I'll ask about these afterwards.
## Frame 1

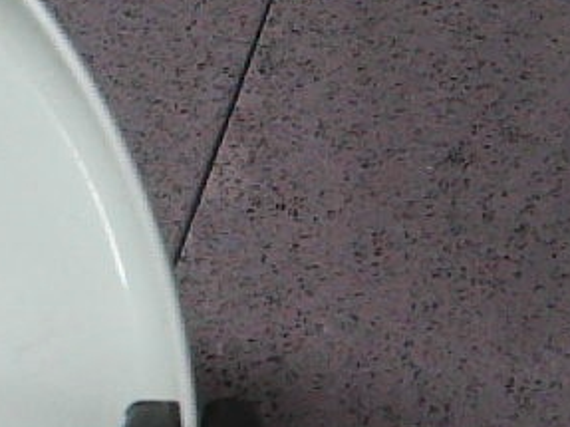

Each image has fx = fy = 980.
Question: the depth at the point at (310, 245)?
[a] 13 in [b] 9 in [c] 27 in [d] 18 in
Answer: [a] 13 in

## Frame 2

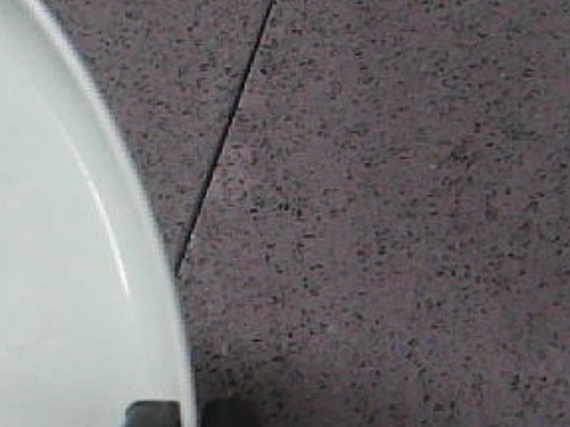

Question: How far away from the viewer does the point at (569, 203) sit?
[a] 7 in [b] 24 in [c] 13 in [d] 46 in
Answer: [c] 13 in

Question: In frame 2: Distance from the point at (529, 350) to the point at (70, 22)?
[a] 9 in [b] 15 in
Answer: [a] 9 in

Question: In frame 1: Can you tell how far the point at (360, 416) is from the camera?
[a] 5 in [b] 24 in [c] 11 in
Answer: [c] 11 in

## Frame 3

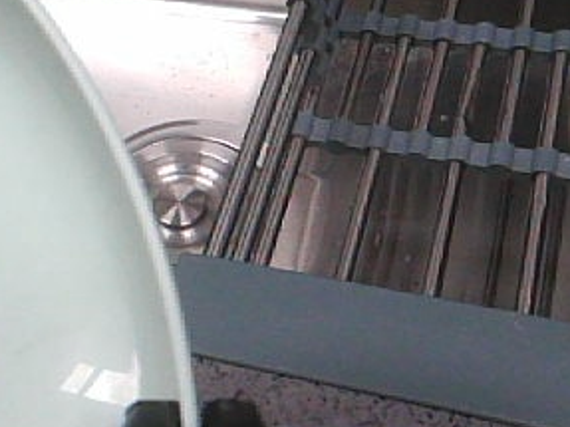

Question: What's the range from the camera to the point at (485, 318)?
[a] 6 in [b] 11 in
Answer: [b] 11 in

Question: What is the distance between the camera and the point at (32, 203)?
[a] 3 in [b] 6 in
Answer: [b] 6 in

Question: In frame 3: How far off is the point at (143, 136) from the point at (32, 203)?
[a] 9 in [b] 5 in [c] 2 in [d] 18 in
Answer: [d] 18 in

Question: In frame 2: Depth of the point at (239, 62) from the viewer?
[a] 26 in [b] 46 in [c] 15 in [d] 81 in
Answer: [c] 15 in

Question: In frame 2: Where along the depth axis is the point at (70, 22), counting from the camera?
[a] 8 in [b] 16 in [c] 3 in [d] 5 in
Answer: [b] 16 in

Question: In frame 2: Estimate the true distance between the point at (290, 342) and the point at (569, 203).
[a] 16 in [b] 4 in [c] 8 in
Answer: [b] 4 in

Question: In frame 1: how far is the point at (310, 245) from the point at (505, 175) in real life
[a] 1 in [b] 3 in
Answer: [b] 3 in

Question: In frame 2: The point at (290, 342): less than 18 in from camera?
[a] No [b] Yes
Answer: [b] Yes

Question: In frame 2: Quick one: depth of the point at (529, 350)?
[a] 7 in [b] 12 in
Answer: [b] 12 in

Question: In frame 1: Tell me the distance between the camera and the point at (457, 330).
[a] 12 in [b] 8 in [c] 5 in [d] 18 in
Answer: [a] 12 in

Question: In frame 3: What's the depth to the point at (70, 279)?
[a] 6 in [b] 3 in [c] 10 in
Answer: [a] 6 in

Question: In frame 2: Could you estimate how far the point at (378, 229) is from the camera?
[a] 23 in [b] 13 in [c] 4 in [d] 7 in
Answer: [b] 13 in

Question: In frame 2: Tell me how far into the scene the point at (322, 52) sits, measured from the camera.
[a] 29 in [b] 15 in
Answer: [b] 15 in

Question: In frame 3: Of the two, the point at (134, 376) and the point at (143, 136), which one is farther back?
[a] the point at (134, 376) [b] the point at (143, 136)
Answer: [b] the point at (143, 136)

